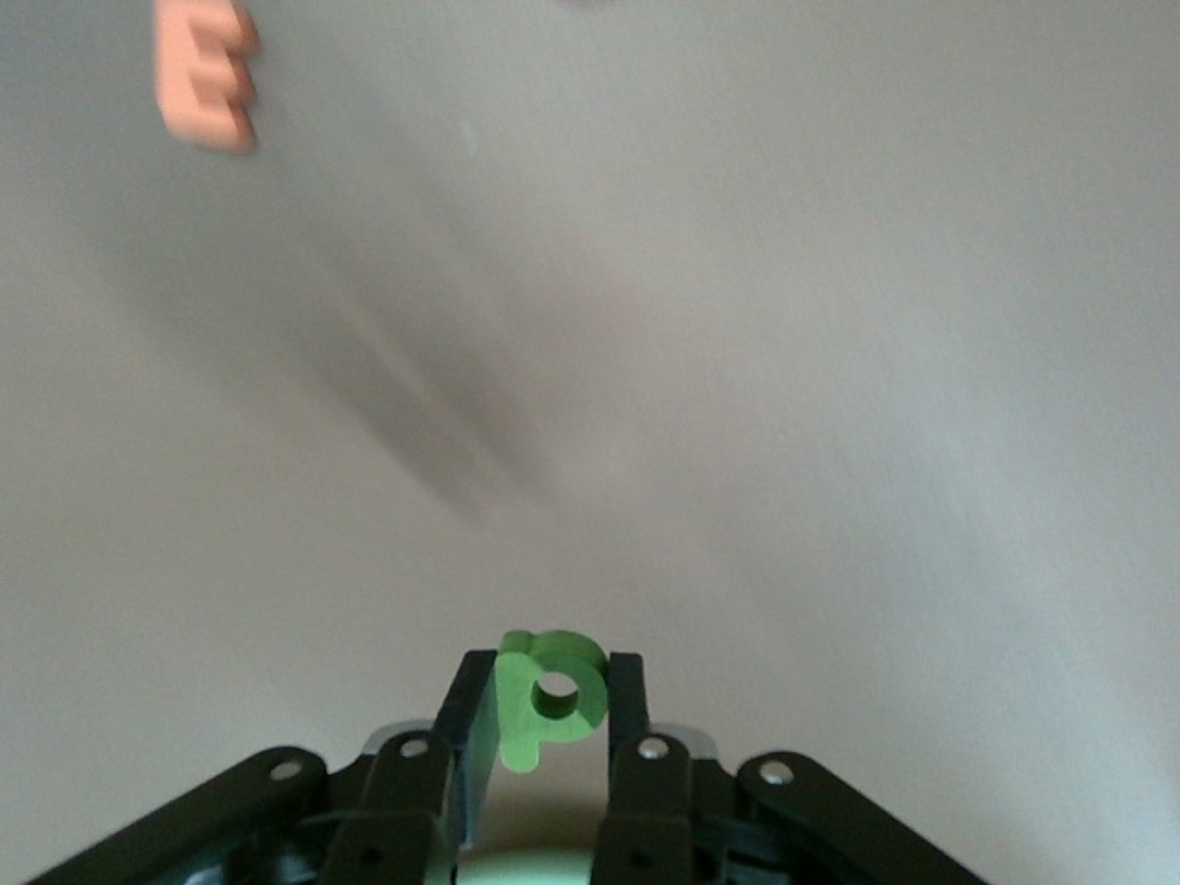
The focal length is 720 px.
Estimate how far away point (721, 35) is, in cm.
17.6
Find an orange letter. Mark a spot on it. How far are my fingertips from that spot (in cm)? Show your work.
Where the fingertips would meet: at (551, 720), depth ~ 16.4 cm
Orange letter: at (203, 35), depth ~ 17.8 cm
Ahead = object depth - fingertip depth = 17.8 - 16.4 = 1.4 cm
Right of the fingertips ~ -8.8 cm
Down from the fingertips ~ -16.6 cm
Distance = sqrt(ahead**2 + right**2 + down**2) = sqrt(1.4**2 + (-8.8)**2 + (-16.6)**2) = 18.8 cm
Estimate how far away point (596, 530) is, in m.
0.23
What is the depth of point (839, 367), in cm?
20.3
